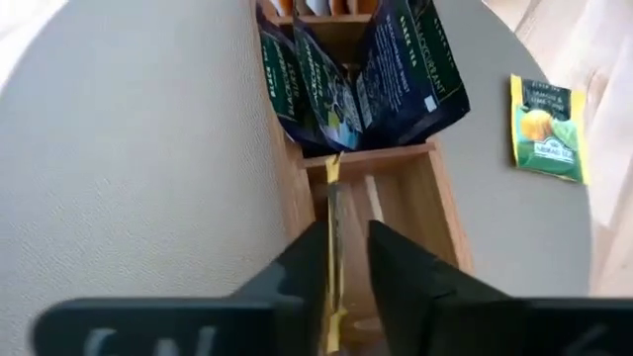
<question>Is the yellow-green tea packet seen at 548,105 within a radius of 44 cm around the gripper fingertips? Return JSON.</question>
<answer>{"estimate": true}</answer>
